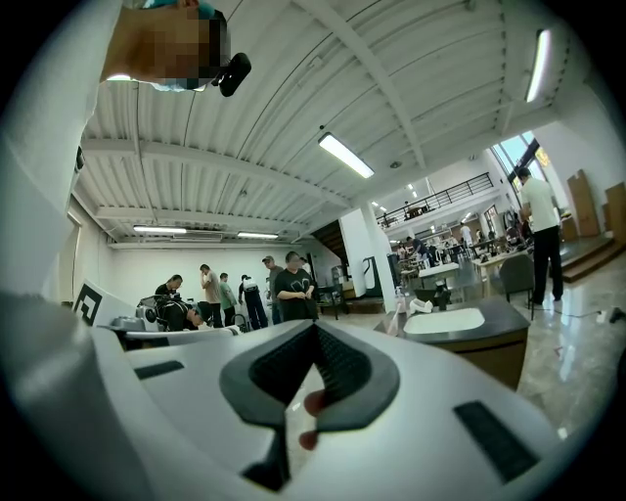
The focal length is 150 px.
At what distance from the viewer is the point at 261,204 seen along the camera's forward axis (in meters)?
3.04

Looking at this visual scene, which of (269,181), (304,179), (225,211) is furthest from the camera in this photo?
(225,211)

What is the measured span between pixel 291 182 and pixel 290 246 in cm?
306.5

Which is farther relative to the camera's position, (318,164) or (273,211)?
(273,211)

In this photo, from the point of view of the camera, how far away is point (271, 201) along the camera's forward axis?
9.794 feet

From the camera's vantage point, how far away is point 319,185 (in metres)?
2.75

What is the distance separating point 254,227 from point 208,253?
162.6 centimetres

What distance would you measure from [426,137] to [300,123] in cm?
188.1

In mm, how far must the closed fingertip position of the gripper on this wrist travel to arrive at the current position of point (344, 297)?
3944

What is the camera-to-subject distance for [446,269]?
193.5cm

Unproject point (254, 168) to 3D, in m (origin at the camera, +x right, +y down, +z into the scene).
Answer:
(-0.832, -1.173, 1.879)

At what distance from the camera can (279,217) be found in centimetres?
383.9

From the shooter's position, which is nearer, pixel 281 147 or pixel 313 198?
pixel 281 147

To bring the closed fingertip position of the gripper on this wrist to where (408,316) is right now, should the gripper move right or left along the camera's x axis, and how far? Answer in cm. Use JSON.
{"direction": "right", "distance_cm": 63.2}

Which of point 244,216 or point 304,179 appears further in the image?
point 244,216

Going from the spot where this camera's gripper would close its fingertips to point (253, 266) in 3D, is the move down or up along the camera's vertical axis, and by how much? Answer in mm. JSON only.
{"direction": "down", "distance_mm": 460}

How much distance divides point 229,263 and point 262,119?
393.5cm

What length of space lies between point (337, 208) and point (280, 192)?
64.65 inches

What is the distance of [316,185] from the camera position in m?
2.73

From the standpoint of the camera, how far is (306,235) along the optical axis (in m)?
4.81

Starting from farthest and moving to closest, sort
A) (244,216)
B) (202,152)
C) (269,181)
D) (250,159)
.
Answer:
(244,216)
(269,181)
(250,159)
(202,152)

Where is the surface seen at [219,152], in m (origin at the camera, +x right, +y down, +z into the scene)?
(-1.197, -1.264, 1.503)

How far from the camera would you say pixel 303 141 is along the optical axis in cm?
167.0

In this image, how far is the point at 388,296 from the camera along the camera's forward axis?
2.83 meters

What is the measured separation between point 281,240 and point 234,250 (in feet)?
5.23

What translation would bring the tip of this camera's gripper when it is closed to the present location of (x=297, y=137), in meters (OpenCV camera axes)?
(-0.184, -1.479, 1.485)

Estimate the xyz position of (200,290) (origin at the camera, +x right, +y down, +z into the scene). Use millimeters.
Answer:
(-3149, 1101, 3468)
